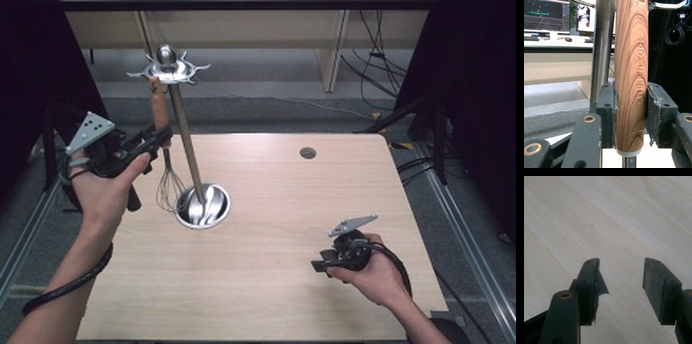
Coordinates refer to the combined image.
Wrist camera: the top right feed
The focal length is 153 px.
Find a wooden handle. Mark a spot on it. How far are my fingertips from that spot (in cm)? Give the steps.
Where the fingertips would meet: at (630, 94), depth: about 11.4 cm
Wooden handle: at (630, 73), depth: about 9.3 cm
Ahead = object depth - fingertip depth = 9.3 - 11.4 = -2.1 cm
Right of the fingertips: about -0.2 cm
Down from the fingertips: about -1.4 cm
Distance = sqrt(ahead^2 + right^2 + down^2) = sqrt((-2.1)^2 + (-0.2)^2 + (-1.4)^2) = 2.5 cm
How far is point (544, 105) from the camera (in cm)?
177.9
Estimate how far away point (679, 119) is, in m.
0.071
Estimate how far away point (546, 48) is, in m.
1.022
